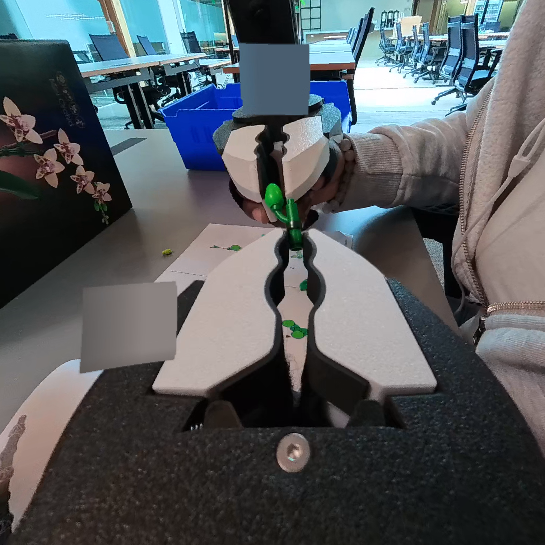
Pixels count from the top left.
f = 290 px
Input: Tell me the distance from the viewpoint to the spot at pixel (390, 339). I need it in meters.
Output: 0.073 m.
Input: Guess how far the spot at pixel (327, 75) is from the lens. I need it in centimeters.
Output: 165.9 cm.
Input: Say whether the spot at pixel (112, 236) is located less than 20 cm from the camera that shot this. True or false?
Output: False.
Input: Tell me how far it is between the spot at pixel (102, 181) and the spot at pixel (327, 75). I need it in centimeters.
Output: 178.5 cm.
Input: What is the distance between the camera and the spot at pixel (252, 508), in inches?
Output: 1.8 in.
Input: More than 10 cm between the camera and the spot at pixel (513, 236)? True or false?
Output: True.
